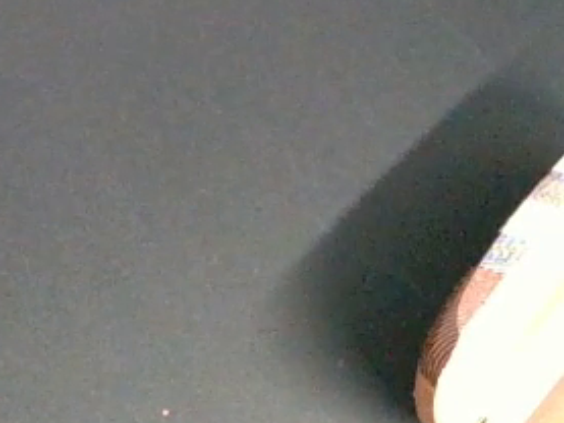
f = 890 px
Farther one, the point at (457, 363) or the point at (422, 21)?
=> the point at (422, 21)
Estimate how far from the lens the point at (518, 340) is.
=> 32.8cm
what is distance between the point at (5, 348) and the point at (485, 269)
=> 14.9cm
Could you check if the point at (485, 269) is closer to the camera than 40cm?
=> yes
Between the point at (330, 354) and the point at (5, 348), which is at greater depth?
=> the point at (330, 354)
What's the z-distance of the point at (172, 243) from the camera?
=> 30.5cm
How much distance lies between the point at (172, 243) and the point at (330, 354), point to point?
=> 6.6cm
